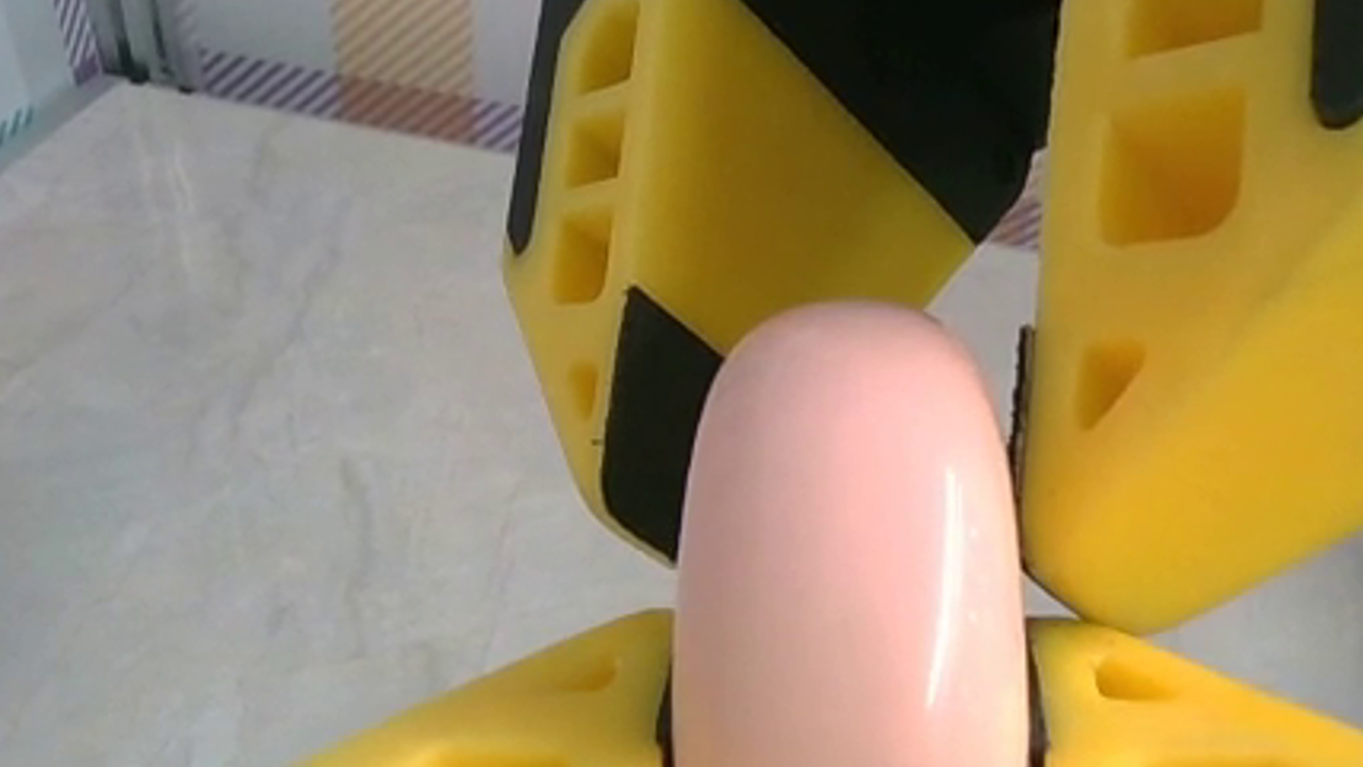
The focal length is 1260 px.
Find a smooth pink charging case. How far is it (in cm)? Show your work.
Pixel: (845, 571)
Opposite edges: (673, 642), (1023, 642)
Apparent span = 1023 - 673 = 350 px
Actual span ~ 1.9 cm
Distance = focal length * actual span / apparent span = 1260 * 1.9 / 350 = 6.8 cm
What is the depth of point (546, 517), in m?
0.50
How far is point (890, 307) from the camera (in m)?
0.08
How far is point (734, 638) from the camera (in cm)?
6.4
